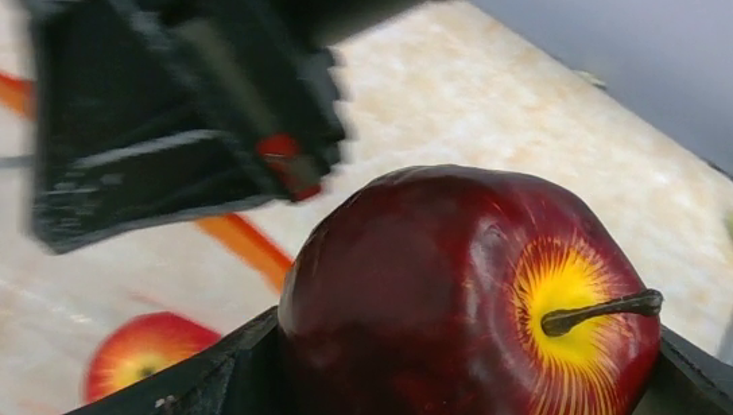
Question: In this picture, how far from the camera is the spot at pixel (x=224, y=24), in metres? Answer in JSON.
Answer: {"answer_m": 0.120}

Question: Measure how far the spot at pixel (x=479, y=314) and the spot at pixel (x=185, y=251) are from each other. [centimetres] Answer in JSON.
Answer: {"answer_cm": 40.2}

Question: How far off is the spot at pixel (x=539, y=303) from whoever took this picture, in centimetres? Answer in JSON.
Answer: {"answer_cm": 9.3}

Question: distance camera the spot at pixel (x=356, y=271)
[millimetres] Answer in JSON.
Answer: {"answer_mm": 97}

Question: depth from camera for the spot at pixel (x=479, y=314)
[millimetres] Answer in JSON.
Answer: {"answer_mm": 87}

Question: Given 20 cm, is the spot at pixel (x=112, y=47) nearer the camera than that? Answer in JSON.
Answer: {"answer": true}

